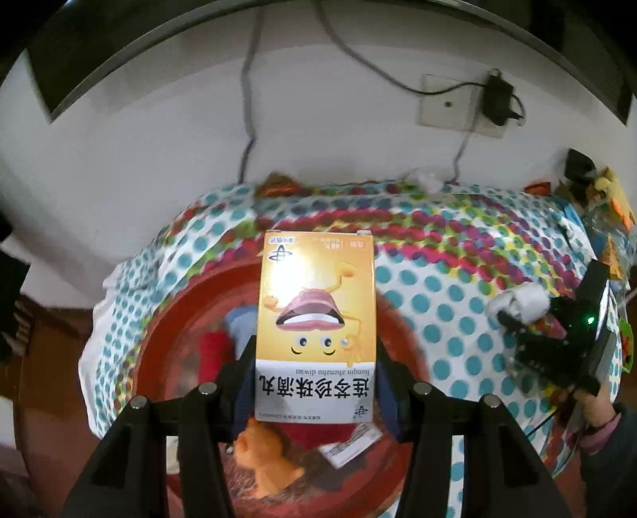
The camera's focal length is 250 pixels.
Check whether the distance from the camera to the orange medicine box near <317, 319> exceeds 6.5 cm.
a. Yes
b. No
a
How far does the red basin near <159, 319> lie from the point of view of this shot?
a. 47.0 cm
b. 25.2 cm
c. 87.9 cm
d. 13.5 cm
b
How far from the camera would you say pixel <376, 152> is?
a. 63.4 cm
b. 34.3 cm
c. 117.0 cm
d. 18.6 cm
b
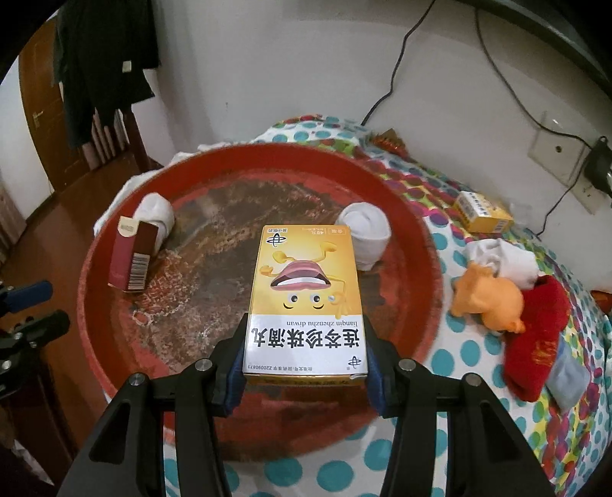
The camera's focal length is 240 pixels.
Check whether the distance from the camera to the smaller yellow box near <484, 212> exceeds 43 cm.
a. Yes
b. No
b
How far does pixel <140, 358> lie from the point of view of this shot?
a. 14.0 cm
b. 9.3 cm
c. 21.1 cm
a
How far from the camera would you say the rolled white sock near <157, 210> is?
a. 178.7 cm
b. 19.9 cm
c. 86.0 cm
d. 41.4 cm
b
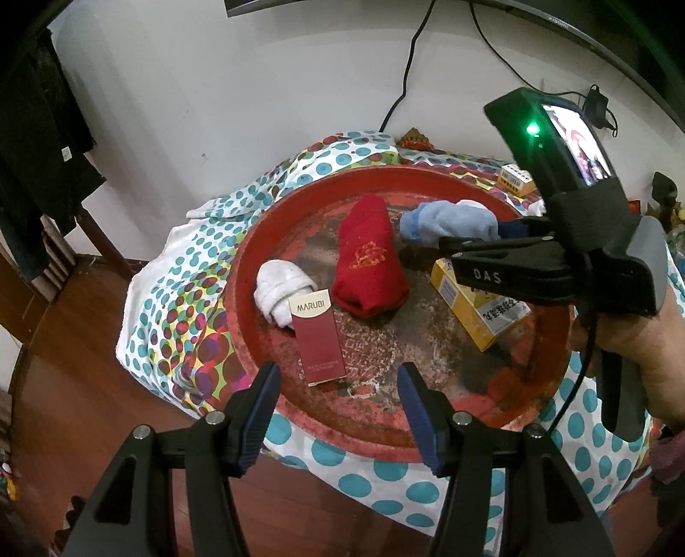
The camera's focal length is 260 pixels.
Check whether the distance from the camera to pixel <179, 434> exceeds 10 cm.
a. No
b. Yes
a
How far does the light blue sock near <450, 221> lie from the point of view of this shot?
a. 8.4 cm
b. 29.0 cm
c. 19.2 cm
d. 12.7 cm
c
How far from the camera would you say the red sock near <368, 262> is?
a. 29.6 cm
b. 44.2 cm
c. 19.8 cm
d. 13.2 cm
c
